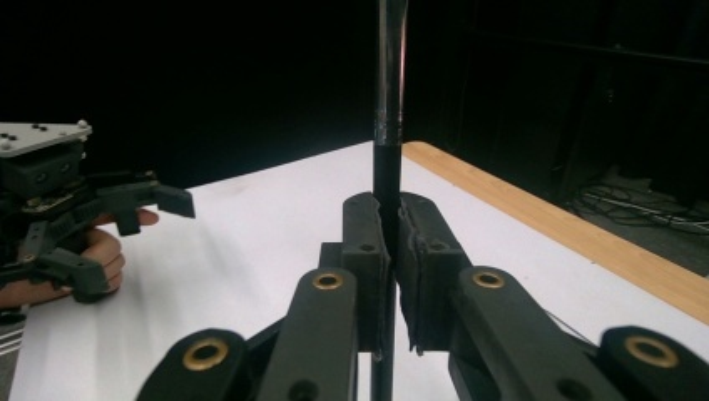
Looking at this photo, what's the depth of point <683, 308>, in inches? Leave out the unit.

13.6

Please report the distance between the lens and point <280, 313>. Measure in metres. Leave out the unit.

0.332

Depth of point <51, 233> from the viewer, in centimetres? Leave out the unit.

26.2

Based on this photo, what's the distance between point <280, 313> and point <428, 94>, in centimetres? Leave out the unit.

123.3

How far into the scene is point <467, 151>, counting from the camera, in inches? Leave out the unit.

63.1

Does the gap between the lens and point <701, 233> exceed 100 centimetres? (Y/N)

Y

